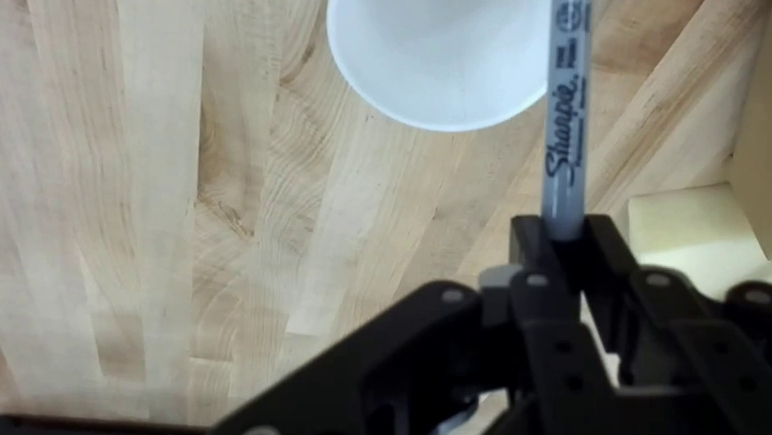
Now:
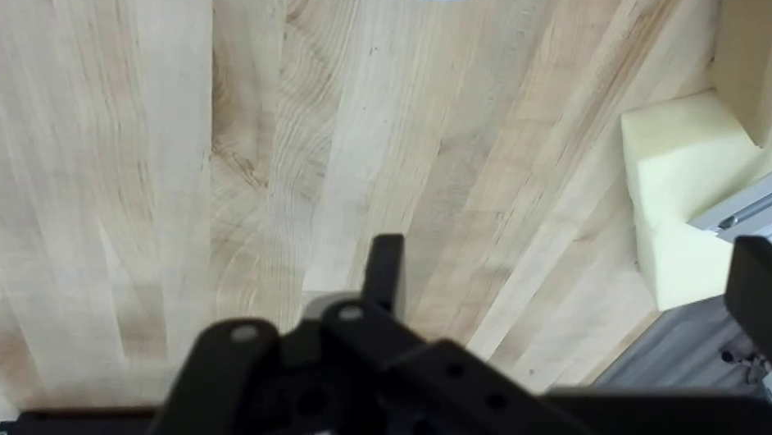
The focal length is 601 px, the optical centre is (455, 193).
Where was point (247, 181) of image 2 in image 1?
[233, 229]
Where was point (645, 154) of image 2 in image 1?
[650, 245]
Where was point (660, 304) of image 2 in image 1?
hidden
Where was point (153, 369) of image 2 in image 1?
[131, 389]
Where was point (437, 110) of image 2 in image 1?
[434, 179]
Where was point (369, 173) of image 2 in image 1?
[359, 231]
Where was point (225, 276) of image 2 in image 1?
[207, 313]
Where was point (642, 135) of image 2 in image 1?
[649, 223]
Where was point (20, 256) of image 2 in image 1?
out of view
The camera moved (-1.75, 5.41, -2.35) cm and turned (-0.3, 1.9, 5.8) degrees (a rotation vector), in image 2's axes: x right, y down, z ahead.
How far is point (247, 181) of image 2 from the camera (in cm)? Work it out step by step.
Same point in image 1: (233, 229)
Lens distortion: small
Without the rotation = (233, 229) rotated by (0.3, -1.9, -5.8) degrees = (215, 250)
Disparity in y = 250 - 181 = 69 px
Pixels from centre = 250 - 193 = 57 px
Depth = (focal length × move down - pixels from centre × move ahead) / disparity = (601 × 5.41 - 57 × (-2.35)) / 69 = (3251.41 - (-133.95)) / 69 = 3385.36 / 69 = 49.1 cm
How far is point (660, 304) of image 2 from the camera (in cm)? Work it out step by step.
Same point in image 1: hidden, so can't triangulate
Estimated depth ≈ 62.5 cm
